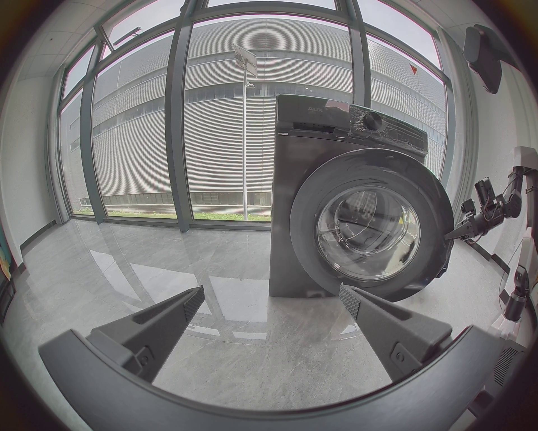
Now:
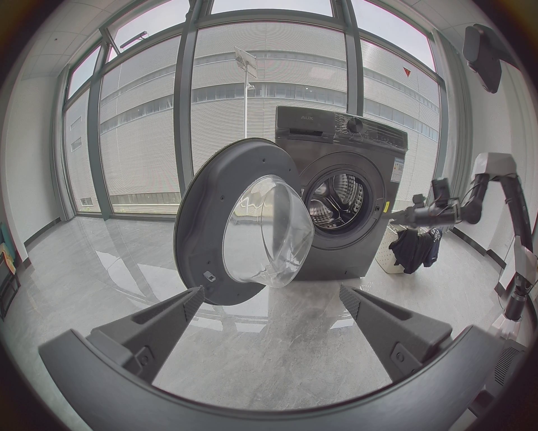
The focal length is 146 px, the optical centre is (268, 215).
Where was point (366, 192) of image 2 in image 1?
[383, 201]
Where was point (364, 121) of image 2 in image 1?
[383, 117]
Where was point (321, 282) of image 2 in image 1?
[326, 299]
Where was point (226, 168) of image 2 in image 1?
moved
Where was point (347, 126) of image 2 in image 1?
[363, 121]
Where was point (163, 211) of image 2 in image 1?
[158, 214]
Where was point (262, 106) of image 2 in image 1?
[262, 105]
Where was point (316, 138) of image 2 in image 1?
[326, 135]
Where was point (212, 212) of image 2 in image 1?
moved
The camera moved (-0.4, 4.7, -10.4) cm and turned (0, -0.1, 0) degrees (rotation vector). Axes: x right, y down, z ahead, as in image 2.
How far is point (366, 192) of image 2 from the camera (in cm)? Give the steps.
In image 1: (383, 201)
Lens distortion: too large to triangulate
Estimated depth ≈ 55.5 cm
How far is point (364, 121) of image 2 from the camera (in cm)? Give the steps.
In image 1: (383, 117)
Lens distortion: too large to triangulate
Estimated depth ≈ 43.3 cm
